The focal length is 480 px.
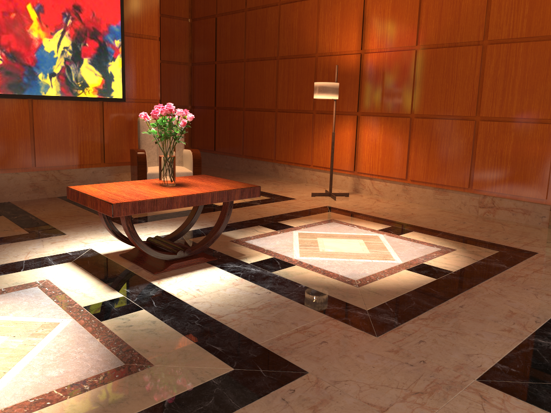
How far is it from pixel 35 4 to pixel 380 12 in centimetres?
397

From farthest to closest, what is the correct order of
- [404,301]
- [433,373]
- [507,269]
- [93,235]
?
1. [93,235]
2. [507,269]
3. [404,301]
4. [433,373]

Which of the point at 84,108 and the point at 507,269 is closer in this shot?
the point at 507,269

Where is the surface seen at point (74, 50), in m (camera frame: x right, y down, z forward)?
(-2.28, -1.77, 5.35)

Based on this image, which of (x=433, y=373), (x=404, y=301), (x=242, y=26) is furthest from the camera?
(x=242, y=26)

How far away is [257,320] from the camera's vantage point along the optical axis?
2.57 metres

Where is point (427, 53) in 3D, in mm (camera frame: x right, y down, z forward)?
(1773, -1782, 5504)

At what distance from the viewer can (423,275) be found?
3.35 meters

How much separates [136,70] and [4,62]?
1.51m

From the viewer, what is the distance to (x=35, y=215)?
4.68 metres

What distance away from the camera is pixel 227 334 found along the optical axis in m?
2.41

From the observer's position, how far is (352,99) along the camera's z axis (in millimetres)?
6360

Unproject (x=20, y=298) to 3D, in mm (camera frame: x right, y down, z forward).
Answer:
(-1456, 525, 2755)

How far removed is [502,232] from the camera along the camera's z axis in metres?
4.64

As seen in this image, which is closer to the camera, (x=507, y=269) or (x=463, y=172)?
(x=507, y=269)

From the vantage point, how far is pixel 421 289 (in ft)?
10.2

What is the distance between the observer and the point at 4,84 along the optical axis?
4941 millimetres

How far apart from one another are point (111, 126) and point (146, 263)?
121 inches

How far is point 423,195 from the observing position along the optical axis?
5829mm

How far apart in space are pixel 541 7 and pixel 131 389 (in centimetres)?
492

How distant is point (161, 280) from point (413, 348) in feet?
5.30

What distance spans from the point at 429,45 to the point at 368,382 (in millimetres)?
4556

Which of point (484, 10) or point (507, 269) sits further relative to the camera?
point (484, 10)
